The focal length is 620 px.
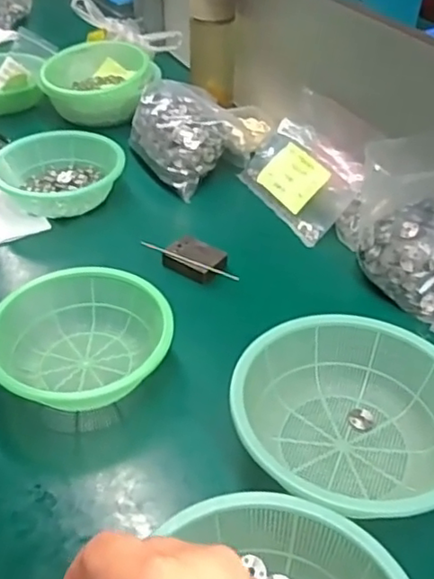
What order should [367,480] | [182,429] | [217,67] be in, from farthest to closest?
[217,67] > [182,429] > [367,480]

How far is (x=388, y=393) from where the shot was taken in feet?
1.811

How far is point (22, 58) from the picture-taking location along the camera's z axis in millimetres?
1004

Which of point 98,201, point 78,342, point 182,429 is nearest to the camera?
point 182,429

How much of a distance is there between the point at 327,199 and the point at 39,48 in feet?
1.914

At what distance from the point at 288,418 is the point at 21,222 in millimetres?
430

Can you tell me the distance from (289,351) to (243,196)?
13.32 inches

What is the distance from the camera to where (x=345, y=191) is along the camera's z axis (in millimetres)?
730

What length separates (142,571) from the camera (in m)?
0.214

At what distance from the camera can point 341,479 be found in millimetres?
493

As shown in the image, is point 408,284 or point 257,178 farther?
point 257,178

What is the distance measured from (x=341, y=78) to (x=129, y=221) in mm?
338

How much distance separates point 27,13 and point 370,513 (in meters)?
1.339

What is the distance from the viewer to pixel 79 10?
111.7 centimetres

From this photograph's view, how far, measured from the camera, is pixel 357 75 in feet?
2.652

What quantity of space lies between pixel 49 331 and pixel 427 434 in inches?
14.39

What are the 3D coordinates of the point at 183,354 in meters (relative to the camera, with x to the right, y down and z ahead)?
(-0.033, 0.064, 0.600)

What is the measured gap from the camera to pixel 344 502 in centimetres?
43.3

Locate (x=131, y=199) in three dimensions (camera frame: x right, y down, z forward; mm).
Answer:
(-114, -120, 816)

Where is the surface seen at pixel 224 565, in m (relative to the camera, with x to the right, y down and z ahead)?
(0.003, 0.100, 0.224)

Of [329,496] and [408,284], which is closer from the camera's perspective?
[329,496]

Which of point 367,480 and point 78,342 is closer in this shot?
point 367,480

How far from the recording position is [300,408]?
54.9 centimetres
